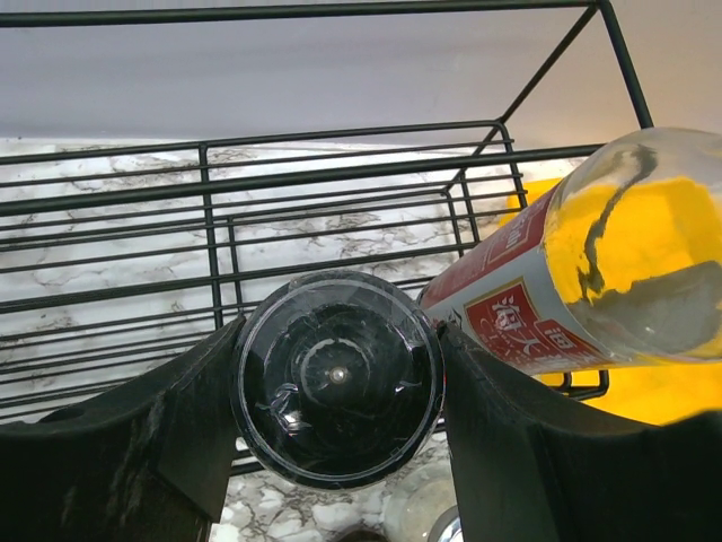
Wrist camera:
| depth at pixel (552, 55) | 25.7 centimeters |
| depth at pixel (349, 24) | 30.2 centimeters |
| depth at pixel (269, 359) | 12.0 centimeters |
